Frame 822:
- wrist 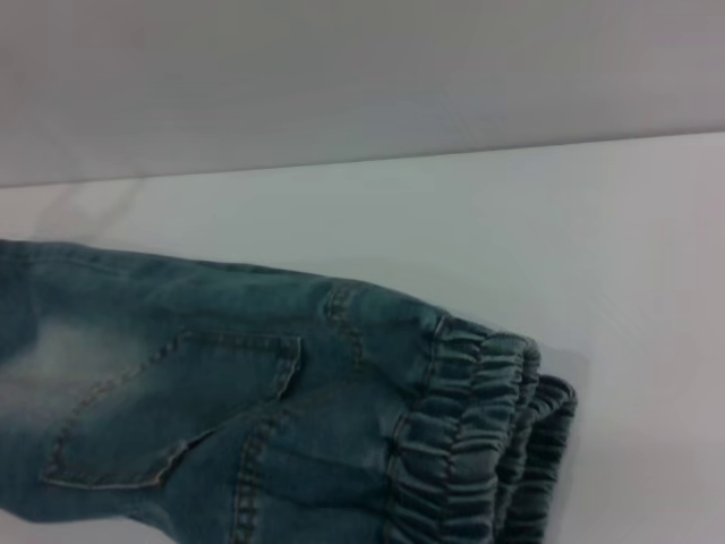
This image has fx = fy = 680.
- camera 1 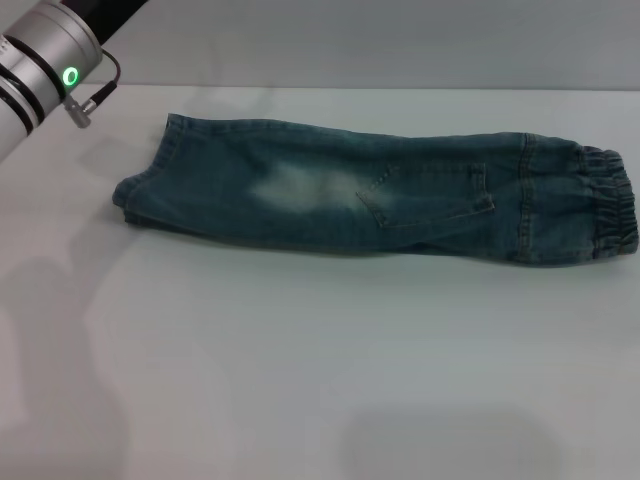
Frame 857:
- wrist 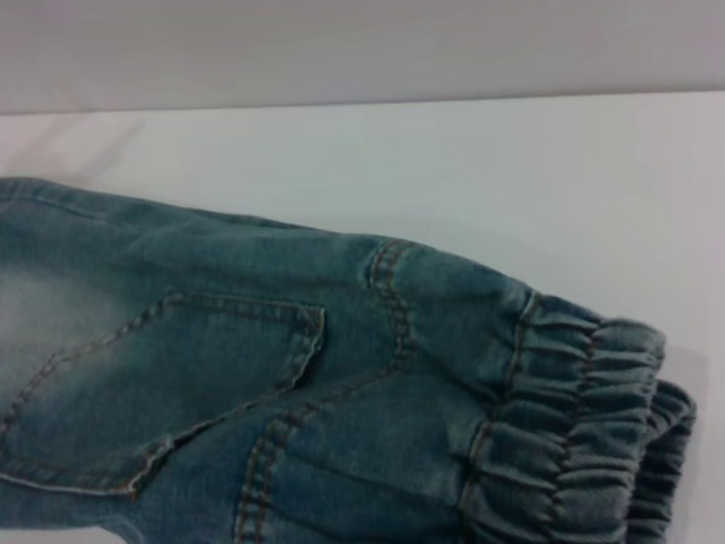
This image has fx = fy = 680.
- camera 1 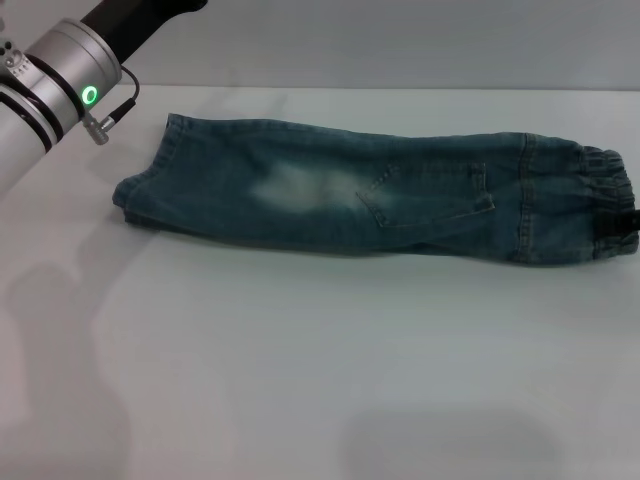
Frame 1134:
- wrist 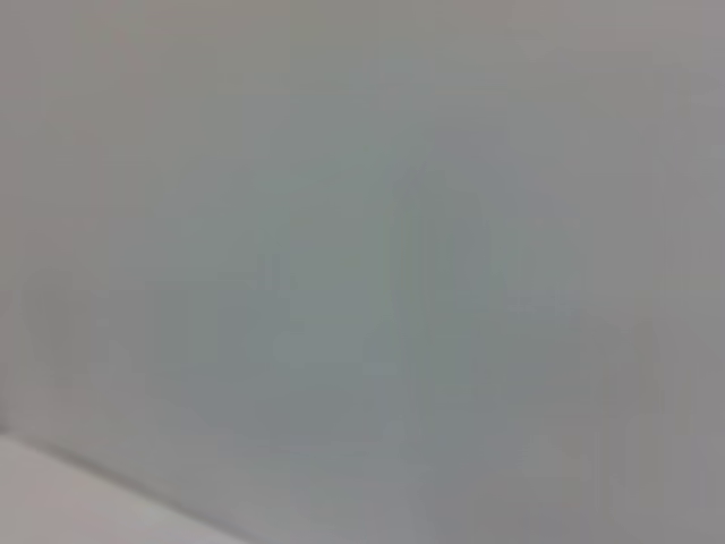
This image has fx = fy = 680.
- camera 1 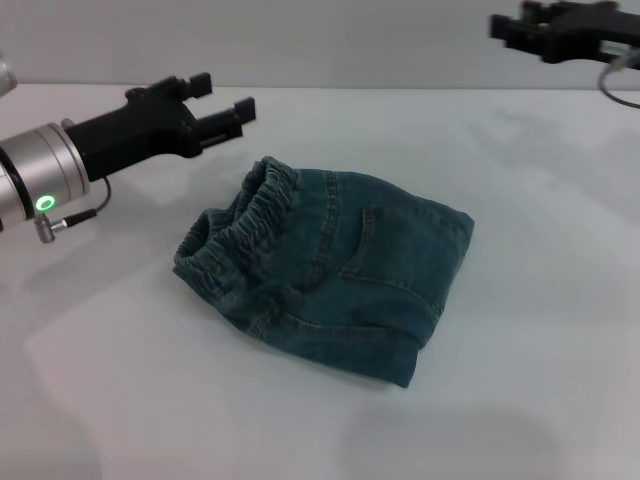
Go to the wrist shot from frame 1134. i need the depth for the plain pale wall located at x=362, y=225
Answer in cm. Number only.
36.2
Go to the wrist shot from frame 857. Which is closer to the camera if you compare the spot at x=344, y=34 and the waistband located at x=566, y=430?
waistband located at x=566, y=430
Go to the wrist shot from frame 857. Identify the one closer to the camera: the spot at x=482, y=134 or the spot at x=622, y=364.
spot at x=622, y=364
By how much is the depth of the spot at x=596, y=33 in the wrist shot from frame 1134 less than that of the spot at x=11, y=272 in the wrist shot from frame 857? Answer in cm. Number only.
13.3
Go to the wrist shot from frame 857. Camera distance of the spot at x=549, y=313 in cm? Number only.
22.0
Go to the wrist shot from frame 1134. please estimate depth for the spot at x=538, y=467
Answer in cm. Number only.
34.7
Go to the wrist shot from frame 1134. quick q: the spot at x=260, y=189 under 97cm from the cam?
Yes.
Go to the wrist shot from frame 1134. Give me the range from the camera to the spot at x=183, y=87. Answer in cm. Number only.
40.8
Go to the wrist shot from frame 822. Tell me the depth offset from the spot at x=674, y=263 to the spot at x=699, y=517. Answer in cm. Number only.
-7.1
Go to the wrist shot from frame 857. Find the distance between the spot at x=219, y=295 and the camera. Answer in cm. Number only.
33.0
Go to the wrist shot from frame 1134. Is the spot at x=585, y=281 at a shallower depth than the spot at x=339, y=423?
Yes.
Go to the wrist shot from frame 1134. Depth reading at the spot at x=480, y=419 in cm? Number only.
35.8
